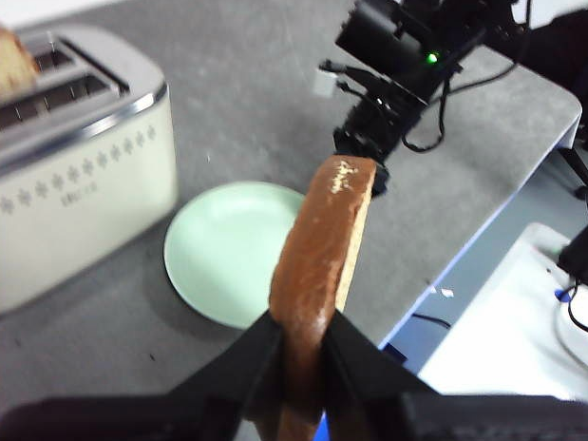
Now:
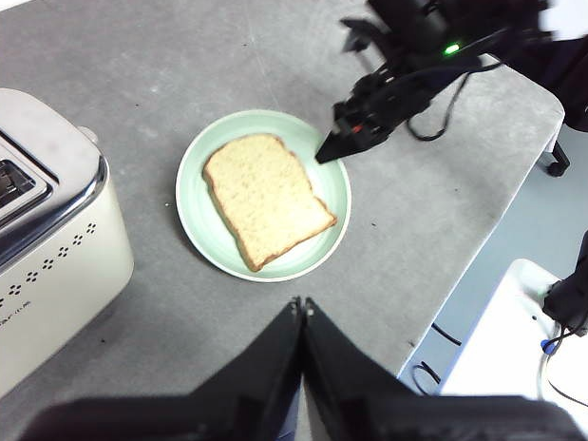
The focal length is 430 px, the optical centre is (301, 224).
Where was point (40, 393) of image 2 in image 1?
[91, 291]
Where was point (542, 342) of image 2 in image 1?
[557, 292]
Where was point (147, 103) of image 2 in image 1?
[195, 80]
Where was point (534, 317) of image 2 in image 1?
[548, 270]
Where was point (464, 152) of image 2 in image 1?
[482, 134]
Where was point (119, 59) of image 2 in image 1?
[173, 47]
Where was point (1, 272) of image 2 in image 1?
[80, 142]
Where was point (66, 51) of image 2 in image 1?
[129, 39]
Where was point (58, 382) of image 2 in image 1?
[107, 284]
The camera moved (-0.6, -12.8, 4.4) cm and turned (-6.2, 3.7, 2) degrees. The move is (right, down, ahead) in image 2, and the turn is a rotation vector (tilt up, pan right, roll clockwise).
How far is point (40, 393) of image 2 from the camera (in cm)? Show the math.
In image 1: (91, 291)
Lens distortion: small
Corrected for the turn = (91, 291) rotated by (6.2, -3.7, -2) degrees = (60, 253)
Parallax in y = 253 − 393 = -140 px
Pixels from centre = 253 − 224 = 29 px
Depth = (focal length × move down − pixels from centre × move ahead) / parallax = (430 × (-12.8) − 29 × 4.4) / (-140) = (-5504 − 127.6) / (-140) = -5631.6 / (-140) = 40.2 cm
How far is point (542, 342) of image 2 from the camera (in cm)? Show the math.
In image 1: (557, 292)
Lens distortion: small
Corrected for the turn = (557, 292) rotated by (6.2, -3.7, -2) degrees = (520, 235)
Parallax in y = 235 − 342 = -107 px
Pixels from centre = 235 − 224 = 11 px
Depth = (focal length × move down − pixels from centre × move ahead) / parallax = (430 × (-12.8) − 11 × 4.4) / (-107) = (-5504 − 48.4) / (-107) = -5552.4 / (-107) = 51.9 cm
